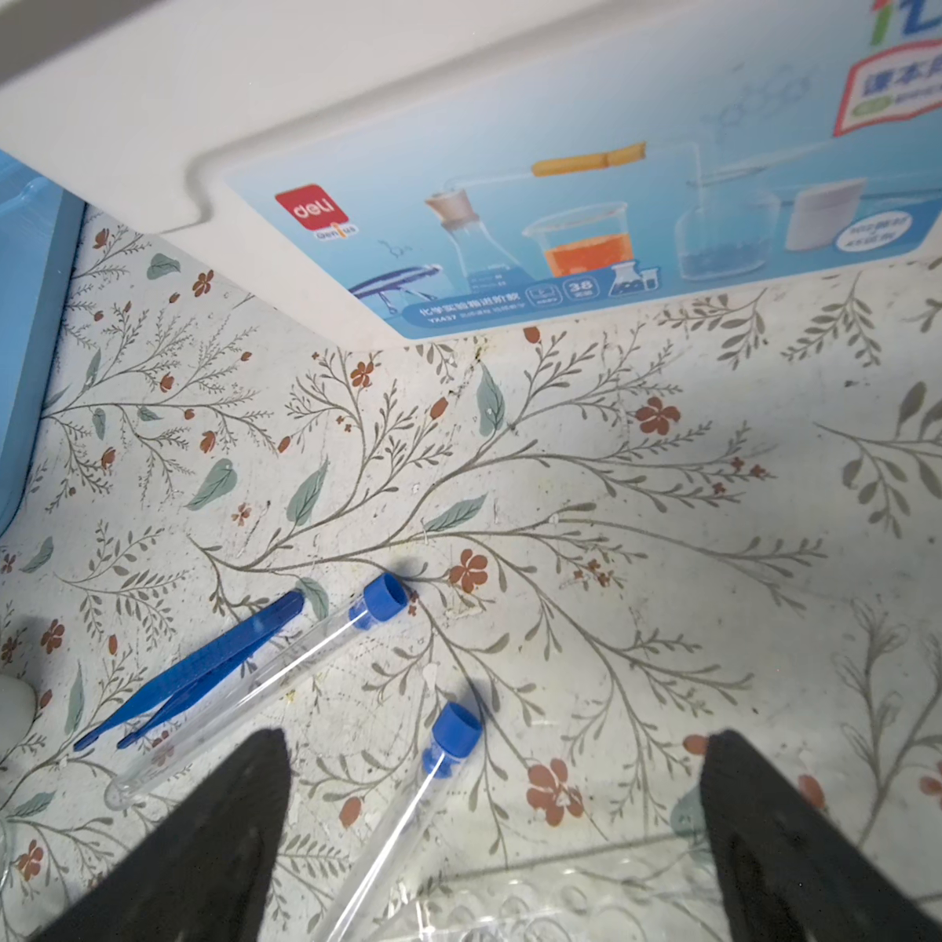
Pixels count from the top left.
> In a copy of this image mirrored left-to-right, is the blue tweezers at (191, 678) to the left or right of the blue cap at (385, 596)?
Right.
> If the blue tweezers at (191, 678) were shoved straight toward the blue cap at (385, 596), which way would it slide in the camera's view, left or right?
Right.
